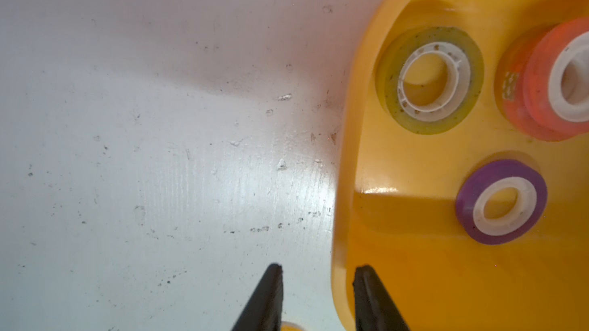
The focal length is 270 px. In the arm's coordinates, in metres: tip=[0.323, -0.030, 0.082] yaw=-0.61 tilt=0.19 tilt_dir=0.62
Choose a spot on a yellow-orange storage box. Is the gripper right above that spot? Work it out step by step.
Yellow-orange storage box: at (341, 224)
Where the gripper would land: (308, 182)
Gap right in the image ≈ 0.009 m
Gap up in the image ≈ 0.017 m (as if seen from straight overhead; perspective puts the point's pixel below the landing spot)
Image right, in the arm's axes = (cos(yaw), sin(yaw)) = (cos(-0.61), sin(-0.61)) = (0.820, -0.573)
Image up, in the arm's axes = (-sin(yaw), cos(yaw)) = (0.573, 0.820)
Move = gap right · image right + gap up · image up = 0.009 · (0.820, -0.573) + 0.017 · (0.573, 0.820) = (0.017, 0.009) m
Goal = tip + move = (0.323, -0.030) + (0.017, 0.009) = (0.340, -0.021) m
Length of the move = √(0.017² + 0.009²) = 0.019 m
Lined up (within 0.02 m)? 0.019 < 0.02, so yes
